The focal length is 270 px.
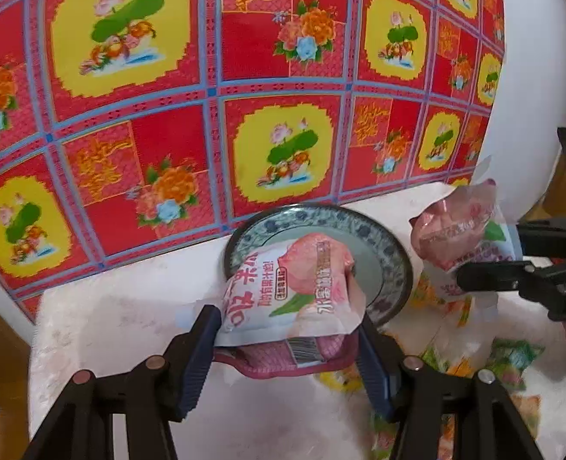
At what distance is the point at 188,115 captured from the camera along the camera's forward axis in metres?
0.200

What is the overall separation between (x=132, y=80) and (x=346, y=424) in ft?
0.962

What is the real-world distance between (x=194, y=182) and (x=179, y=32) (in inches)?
5.58

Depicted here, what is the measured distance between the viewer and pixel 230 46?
0.179 meters

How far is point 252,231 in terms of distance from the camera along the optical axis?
274mm

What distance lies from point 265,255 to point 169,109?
15.2cm

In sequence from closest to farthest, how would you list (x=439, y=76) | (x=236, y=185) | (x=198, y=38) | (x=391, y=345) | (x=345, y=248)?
1. (x=391, y=345)
2. (x=345, y=248)
3. (x=198, y=38)
4. (x=236, y=185)
5. (x=439, y=76)

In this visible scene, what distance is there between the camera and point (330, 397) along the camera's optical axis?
15.0 centimetres

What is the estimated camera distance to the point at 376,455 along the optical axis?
0.109m

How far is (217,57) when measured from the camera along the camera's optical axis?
18.0 cm

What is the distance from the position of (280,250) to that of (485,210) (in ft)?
0.385

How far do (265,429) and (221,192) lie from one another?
215 millimetres

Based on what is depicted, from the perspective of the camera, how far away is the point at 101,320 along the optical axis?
184mm

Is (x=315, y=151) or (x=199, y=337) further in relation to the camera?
(x=315, y=151)

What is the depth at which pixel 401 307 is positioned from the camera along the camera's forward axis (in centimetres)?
19.1

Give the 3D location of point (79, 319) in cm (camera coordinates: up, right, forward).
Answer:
(-8.1, -19.0, 18.0)

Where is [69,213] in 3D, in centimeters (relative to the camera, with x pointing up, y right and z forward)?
(1.9, -20.0, 18.8)

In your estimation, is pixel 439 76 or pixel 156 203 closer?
pixel 156 203

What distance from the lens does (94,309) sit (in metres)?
0.192

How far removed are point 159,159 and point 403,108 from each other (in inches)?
11.93

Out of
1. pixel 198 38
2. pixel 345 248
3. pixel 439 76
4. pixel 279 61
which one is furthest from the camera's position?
pixel 439 76

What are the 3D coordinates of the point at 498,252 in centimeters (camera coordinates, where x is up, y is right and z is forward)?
(-1.1, 12.4, 11.4)

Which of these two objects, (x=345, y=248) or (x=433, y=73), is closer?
(x=345, y=248)
